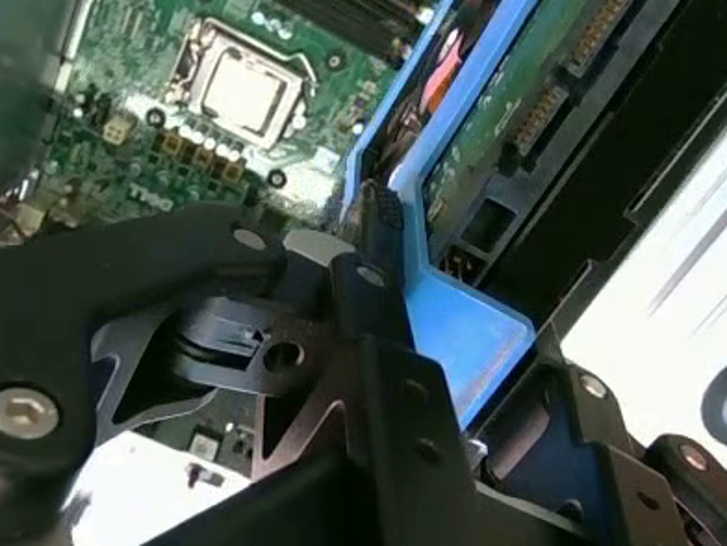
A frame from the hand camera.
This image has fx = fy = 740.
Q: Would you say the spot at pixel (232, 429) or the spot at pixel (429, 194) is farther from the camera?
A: The spot at pixel (232, 429).
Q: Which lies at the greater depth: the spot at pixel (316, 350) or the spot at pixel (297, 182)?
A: The spot at pixel (297, 182).
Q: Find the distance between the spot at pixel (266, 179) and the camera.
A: Roughly 43.1 cm.
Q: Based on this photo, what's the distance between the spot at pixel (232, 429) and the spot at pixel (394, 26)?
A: Roughly 21.7 cm.
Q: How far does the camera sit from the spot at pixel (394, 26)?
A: Roughly 38.0 cm.
